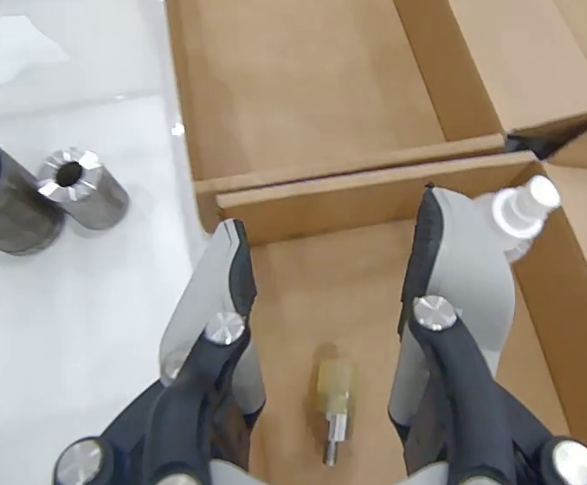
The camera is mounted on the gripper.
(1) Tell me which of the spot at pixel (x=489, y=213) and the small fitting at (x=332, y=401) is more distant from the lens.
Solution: small fitting at (x=332, y=401)
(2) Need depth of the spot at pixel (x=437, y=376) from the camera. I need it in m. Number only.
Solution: 0.078
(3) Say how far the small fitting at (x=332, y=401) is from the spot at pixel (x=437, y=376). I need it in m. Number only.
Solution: 0.195
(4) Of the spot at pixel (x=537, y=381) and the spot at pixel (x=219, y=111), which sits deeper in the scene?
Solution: spot at pixel (x=219, y=111)
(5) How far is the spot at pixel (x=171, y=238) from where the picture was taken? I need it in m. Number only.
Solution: 0.313
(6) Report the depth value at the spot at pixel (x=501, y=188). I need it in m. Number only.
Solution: 0.287
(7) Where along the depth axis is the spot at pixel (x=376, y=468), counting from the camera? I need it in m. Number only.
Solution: 0.261
